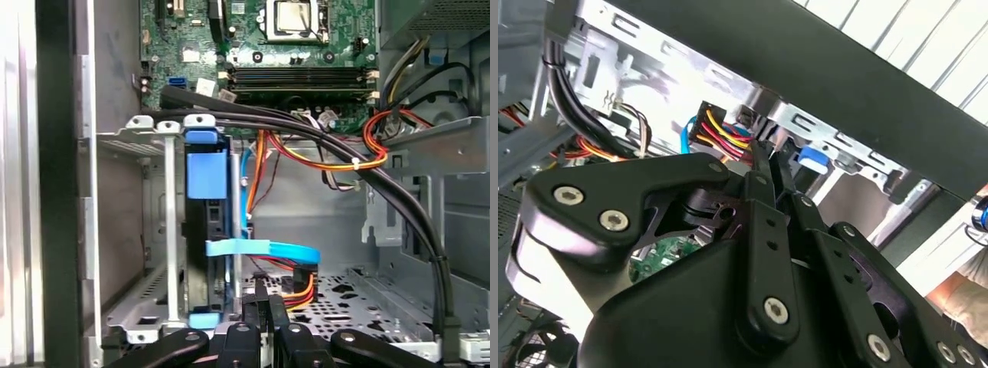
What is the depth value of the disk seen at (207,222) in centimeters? 17.9 cm
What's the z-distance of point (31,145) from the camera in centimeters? 33.0 cm
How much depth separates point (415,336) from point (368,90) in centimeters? 8.8 cm
